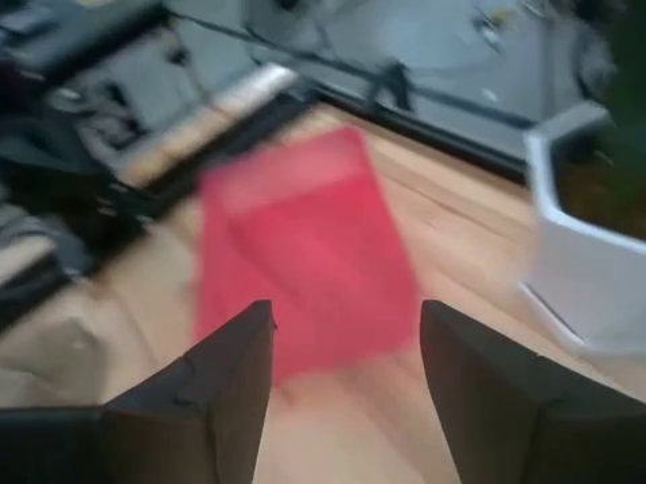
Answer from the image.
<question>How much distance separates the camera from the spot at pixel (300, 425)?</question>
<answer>0.356 m.</answer>
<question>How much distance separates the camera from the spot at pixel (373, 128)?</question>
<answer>0.594 m.</answer>
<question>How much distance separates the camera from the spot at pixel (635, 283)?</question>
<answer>0.241 m.</answer>
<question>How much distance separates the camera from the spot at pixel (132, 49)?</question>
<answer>0.871 m.</answer>
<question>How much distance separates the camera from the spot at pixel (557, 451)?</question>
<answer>0.059 m.</answer>
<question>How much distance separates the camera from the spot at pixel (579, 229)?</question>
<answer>0.242 m.</answer>
